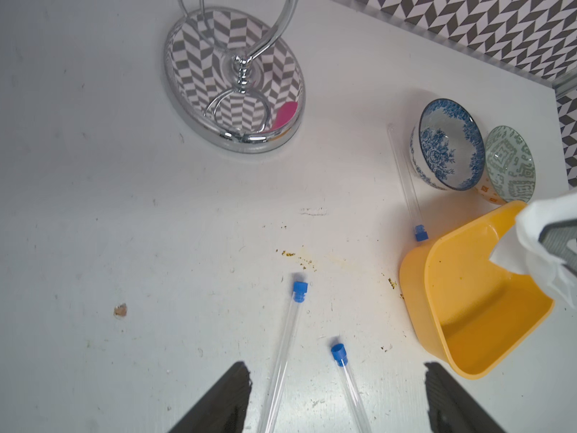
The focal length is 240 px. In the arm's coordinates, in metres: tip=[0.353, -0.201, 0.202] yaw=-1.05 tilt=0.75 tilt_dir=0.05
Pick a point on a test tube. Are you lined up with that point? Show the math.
Test tube: at (269, 412)
Where the gripper would land if lowered straight down: (252, 308)
Gap right in the image ≈ 0.022 m
Gap up in the image ≈ -0.100 m
Image right, in the arm's axes = (cos(yaw), sin(yaw)) = (cos(-1.05), sin(-1.05)) = (0.498, -0.867)
Image up, in the arm's axes = (-sin(yaw), cos(yaw)) = (0.867, 0.498)
Move = gap right × image right + gap up × image up = 0.022 × (0.498, -0.867) + (-0.100) × (0.867, 0.498) = (-0.076, -0.069) m
Target = tip + move = (0.353, -0.201) + (-0.076, -0.069) = (0.277, -0.270) m
Length of the move = √((-0.076)² + (-0.069)²) = 0.103 m
Lined up (within 0.02 m)? 0.103 ≥ 0.02, so no
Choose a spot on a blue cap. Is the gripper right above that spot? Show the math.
Blue cap: at (339, 349)
Where the gripper would land if lowered straight down: (252, 308)
Gap right in the image ≈ 0.099 m
Gap up in the image ≈ -0.046 m
Image right, in the arm's axes = (cos(yaw), sin(yaw)) = (cos(-1.05), sin(-1.05)) = (0.498, -0.867)
Image up, in the arm's axes = (-sin(yaw), cos(yaw)) = (0.867, 0.498)
Move = gap right × image right + gap up × image up = 0.099 × (0.498, -0.867) + (-0.046) × (0.867, 0.498) = (0.009, -0.109) m
Target = tip + move = (0.353, -0.201) + (0.009, -0.109) = (0.362, -0.310) m
Length of the move = √(0.009² + (-0.109)²) = 0.109 m
Lined up (within 0.02 m)? 0.109 ≥ 0.02, so no
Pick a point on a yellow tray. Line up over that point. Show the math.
Yellow tray: at (476, 307)
Where the gripper would land if lowered straight down: (252, 308)
Gap right in the image ≈ 0.337 m
Gap up in the image ≈ -0.013 m
Image right, in the arm's axes = (cos(yaw), sin(yaw)) = (cos(-1.05), sin(-1.05)) = (0.498, -0.867)
Image up, in the arm's axes = (-sin(yaw), cos(yaw)) = (0.867, 0.498)
Move = gap right × image right + gap up × image up = 0.337 × (0.498, -0.867) + (-0.013) × (0.867, 0.498) = (0.157, -0.299) m
Target = tip + move = (0.353, -0.201) + (0.157, -0.299) = (0.510, -0.500) m
Length of the move = √(0.157² + (-0.299)²) = 0.338 m
Lined up before the move (within 0.02 m)? 0.338 ≥ 0.02, so no
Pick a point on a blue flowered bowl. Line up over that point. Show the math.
Blue flowered bowl: at (447, 148)
Where the gripper would land if lowered straight down: (252, 308)
Gap right in the image ≈ 0.278 m
Gap up in the image ≈ 0.213 m
Image right, in the arm's axes = (cos(yaw), sin(yaw)) = (cos(-1.05), sin(-1.05)) = (0.498, -0.867)
Image up, in the arm's axes = (-sin(yaw), cos(yaw)) = (0.867, 0.498)
Move = gap right × image right + gap up × image up = 0.278 × (0.498, -0.867) + 0.213 × (0.867, 0.498) = (0.323, -0.135) m
Target = tip + move = (0.353, -0.201) + (0.323, -0.135) = (0.676, -0.336) m
Length of the move = √(0.323² + (-0.135)²) = 0.350 m
Lined up before the move (within 0.02 m)? 0.350 ≥ 0.02, so no
